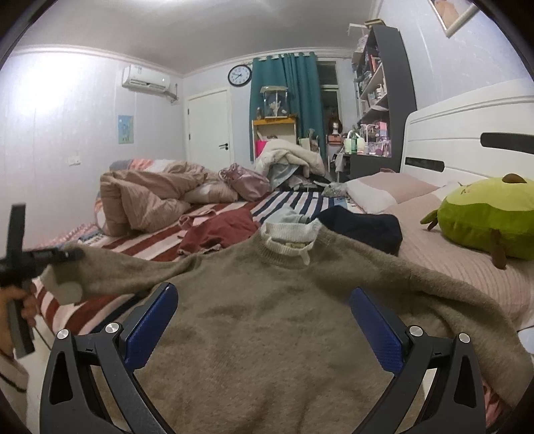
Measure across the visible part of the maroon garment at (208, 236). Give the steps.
True span ≈ 24.9 cm
Edges: (178, 249), (252, 218)
Span in pixels = √((252 − 178)² + (249 − 218)²) = 80 px
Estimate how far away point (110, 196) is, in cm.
62.5
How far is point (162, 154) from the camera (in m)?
2.955
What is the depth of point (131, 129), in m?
2.231
